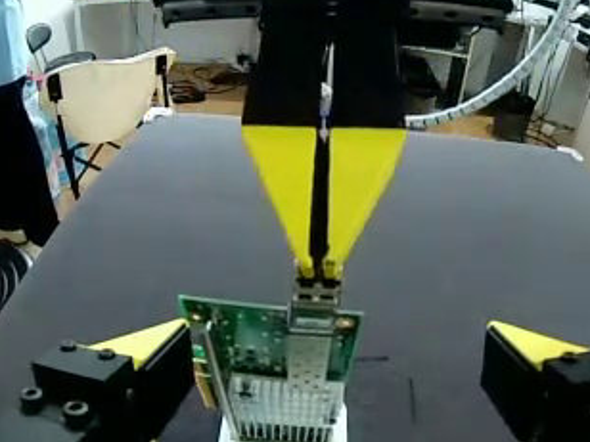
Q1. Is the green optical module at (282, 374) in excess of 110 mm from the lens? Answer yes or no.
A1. Yes

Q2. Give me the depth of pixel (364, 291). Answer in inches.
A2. The distance between the lens and pixel (364, 291) is 13.2 in.

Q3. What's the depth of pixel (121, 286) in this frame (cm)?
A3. Seen from the camera, pixel (121, 286) lies at a depth of 32.7 cm.

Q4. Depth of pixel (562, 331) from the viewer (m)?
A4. Pixel (562, 331) sits 0.290 m from the camera.

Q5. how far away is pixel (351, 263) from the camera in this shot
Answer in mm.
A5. The camera sees pixel (351, 263) at a depth of 361 mm.

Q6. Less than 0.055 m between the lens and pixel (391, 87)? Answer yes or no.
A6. No

